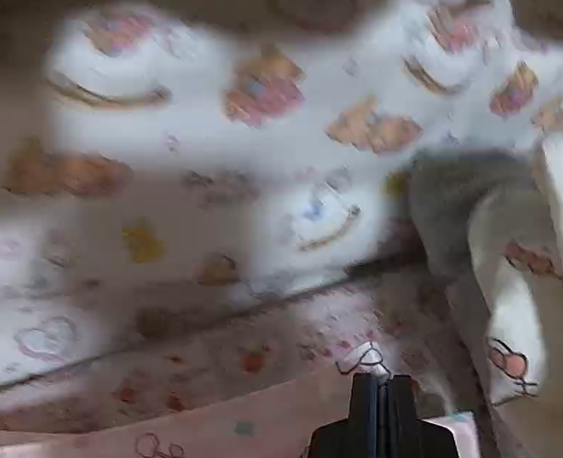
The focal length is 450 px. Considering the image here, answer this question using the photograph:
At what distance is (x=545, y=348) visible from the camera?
11.8cm

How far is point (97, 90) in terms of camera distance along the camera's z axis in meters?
0.13

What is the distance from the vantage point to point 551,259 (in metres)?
0.13

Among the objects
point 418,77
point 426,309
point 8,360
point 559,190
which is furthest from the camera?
point 426,309

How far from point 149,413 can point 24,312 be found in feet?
0.25

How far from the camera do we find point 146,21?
0.422 feet

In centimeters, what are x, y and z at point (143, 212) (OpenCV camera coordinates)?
(-5.4, -0.7, 16.8)

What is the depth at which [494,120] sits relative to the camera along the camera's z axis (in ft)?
0.66

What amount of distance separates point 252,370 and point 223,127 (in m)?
0.12

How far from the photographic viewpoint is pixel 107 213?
0.523 feet

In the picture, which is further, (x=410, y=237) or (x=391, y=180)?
(x=410, y=237)

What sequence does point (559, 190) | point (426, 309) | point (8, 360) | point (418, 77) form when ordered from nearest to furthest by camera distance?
point (559, 190) → point (418, 77) → point (8, 360) → point (426, 309)

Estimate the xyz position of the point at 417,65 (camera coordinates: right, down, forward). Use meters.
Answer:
(0.052, -0.067, 0.165)

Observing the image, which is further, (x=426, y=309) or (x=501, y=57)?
(x=426, y=309)

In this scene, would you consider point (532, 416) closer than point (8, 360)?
Yes

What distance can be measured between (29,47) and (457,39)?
160 millimetres

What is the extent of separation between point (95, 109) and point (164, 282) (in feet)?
0.30

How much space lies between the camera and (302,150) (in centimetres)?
18.2

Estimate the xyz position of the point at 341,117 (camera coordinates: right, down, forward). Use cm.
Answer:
(2.3, -4.5, 17.5)

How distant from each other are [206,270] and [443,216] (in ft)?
0.38

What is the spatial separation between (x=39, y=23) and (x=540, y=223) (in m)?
0.18

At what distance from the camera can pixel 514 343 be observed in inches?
4.96

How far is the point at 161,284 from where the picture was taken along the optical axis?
0.20m
